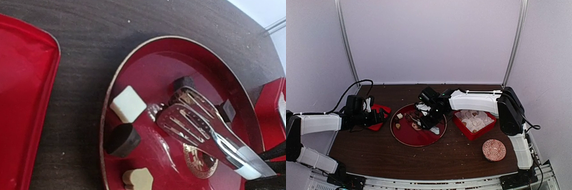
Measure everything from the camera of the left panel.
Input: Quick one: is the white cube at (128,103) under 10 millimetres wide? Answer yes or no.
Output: No.
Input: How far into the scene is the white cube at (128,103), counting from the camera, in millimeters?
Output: 199
